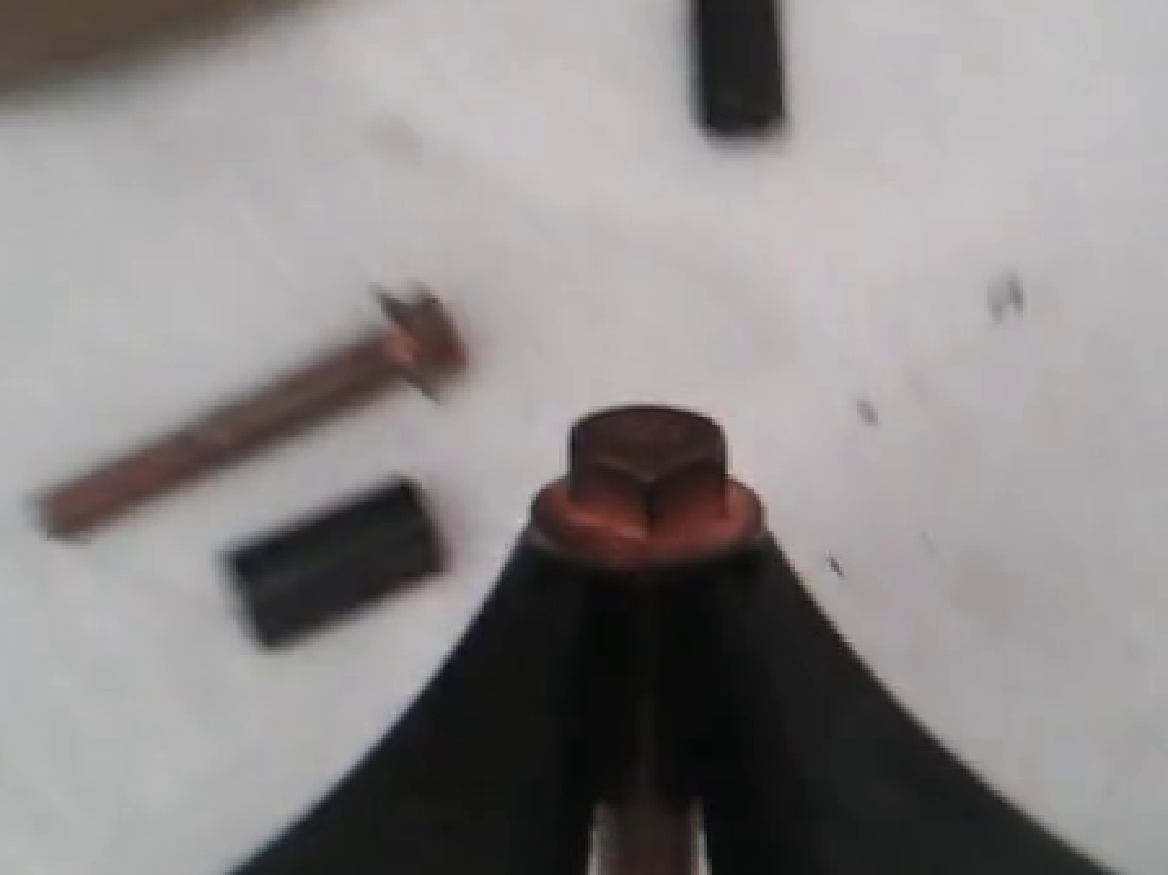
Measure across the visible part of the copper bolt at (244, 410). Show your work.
Physical size ≈ 7.8 cm
Opposite edges: (42, 497), (451, 322)
Size in the image = √((451 - 42)² + (497 - 322)²) = 445 px
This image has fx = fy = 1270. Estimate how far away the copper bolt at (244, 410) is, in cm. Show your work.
Depth = focal length × physical size / size in the image = 1270 × 7.8 / 445 = 22.3 cm
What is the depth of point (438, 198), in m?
0.249
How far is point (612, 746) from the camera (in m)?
0.101
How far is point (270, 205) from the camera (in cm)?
24.2
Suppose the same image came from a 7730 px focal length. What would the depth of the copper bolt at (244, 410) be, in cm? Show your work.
Depth = focal length × physical size / size in the image = 7730 × 7.8 / 445 = 135.5 cm
